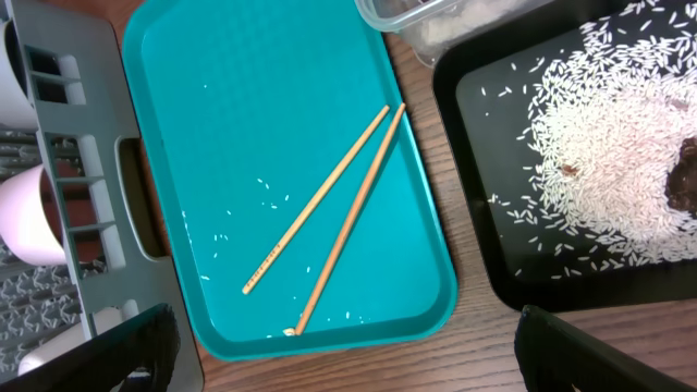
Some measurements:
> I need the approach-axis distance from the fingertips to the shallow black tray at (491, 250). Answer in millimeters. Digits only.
155
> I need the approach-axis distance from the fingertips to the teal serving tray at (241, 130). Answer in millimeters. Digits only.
289
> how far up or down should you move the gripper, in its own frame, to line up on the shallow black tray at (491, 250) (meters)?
down: 0.079
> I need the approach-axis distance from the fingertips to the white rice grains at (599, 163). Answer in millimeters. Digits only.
154
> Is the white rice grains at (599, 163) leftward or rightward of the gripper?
right
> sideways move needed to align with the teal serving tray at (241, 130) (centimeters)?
left: 11.0
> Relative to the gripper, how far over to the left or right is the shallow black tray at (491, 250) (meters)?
right: 0.110
